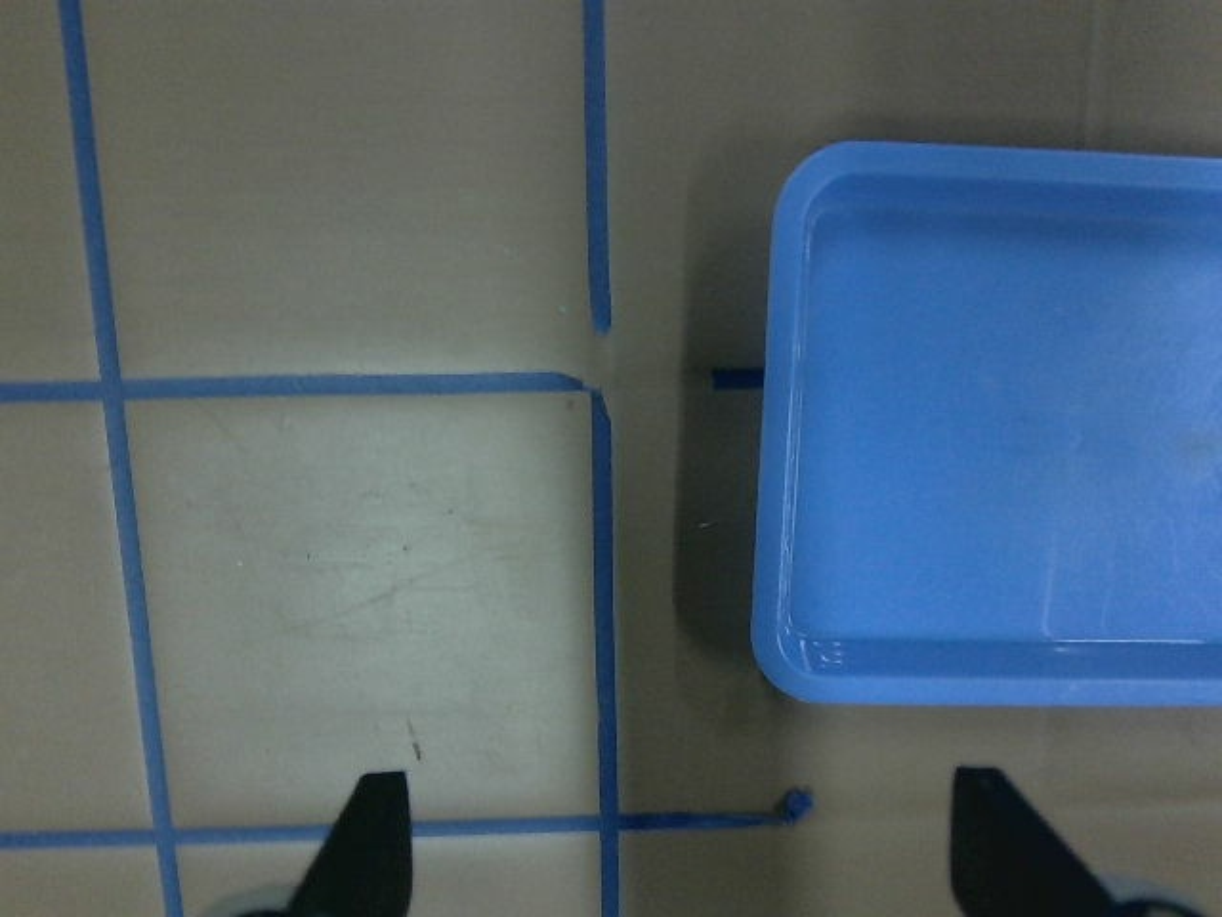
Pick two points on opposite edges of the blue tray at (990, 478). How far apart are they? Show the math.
True span ~ 26.8 cm
Edges: (987, 149), (987, 703)
Span in the image = 703 - 149 = 554 px
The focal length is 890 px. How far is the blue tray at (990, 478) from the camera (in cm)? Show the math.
Distance from the camera = focal length * true span / span in the image = 890 * 26.8 / 554 = 43.1 cm
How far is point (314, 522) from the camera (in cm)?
45.1
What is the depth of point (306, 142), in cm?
41.9
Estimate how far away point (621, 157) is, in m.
0.425
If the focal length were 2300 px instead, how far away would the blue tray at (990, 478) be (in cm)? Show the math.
Distance from the camera = focal length * true span / span in the image = 2300 * 26.8 / 554 = 111.3 cm
